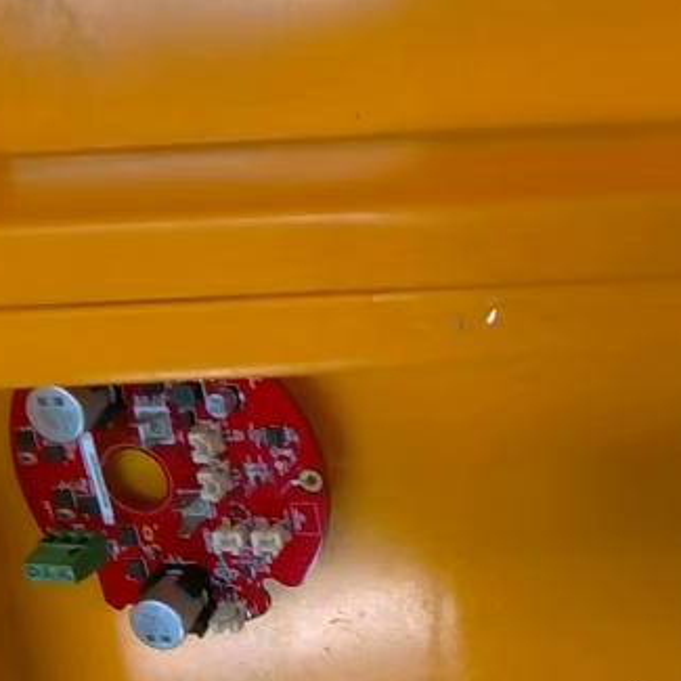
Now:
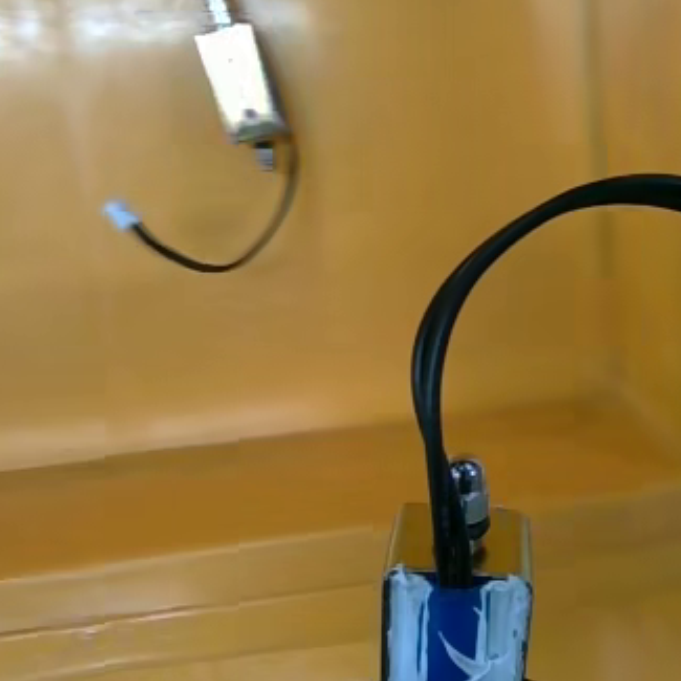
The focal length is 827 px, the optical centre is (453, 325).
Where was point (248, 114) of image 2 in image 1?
out of view
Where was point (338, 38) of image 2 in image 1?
out of view
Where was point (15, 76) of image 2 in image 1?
out of view
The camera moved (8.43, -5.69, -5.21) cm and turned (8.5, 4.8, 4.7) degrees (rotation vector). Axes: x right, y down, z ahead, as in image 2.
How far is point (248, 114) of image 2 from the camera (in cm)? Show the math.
Same point in image 1: out of view, so can't triangulate
Depth by eye ≈ 22.5 cm
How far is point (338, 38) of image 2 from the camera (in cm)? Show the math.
Same point in image 1: out of view, so can't triangulate
Depth by eye ≈ 23.8 cm
